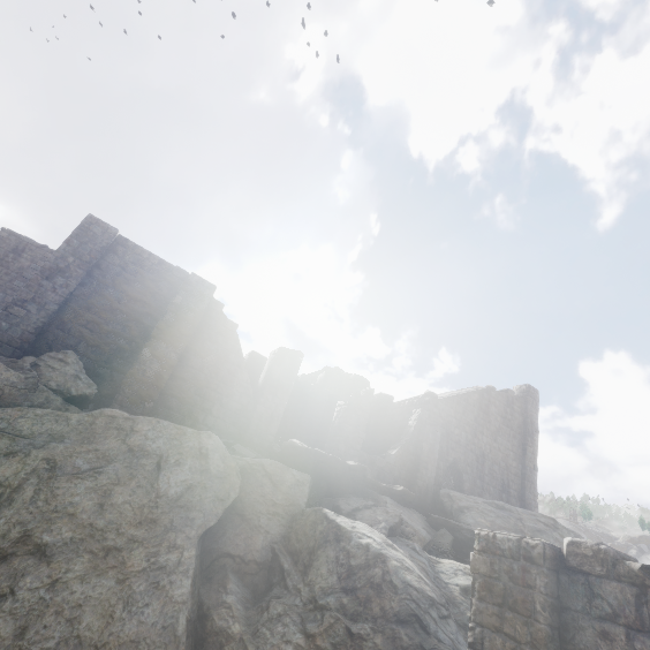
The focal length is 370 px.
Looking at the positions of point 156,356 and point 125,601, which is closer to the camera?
point 125,601

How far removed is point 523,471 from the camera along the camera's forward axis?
25702mm

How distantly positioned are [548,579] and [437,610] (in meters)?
3.93

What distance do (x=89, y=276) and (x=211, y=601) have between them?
40.7 ft

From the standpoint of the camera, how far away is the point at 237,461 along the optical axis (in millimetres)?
11782

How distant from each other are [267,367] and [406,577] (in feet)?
37.2

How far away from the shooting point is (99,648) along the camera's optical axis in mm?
6990

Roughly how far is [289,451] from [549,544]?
9.00 m

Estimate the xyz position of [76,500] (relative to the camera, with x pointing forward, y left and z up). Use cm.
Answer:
(848, 567, -400)

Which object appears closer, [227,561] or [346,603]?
[346,603]

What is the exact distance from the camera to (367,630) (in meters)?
7.58

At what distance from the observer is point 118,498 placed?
8.88 meters

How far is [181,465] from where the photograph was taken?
10.1 meters

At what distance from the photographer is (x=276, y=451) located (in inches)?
536

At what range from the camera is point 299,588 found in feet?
29.8

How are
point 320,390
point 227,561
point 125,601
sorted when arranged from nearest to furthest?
point 125,601 < point 227,561 < point 320,390

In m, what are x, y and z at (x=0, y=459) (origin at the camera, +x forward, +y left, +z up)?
(8.53, 7.52, -3.10)

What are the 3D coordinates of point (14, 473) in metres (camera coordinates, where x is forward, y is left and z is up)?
(8.36, 7.04, -3.35)

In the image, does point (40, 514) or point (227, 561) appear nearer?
point (40, 514)

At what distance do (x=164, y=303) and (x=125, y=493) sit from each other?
878cm

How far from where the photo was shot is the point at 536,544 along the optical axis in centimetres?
586

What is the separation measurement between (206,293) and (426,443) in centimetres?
1467

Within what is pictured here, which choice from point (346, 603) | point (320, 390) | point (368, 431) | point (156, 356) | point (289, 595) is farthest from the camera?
point (368, 431)
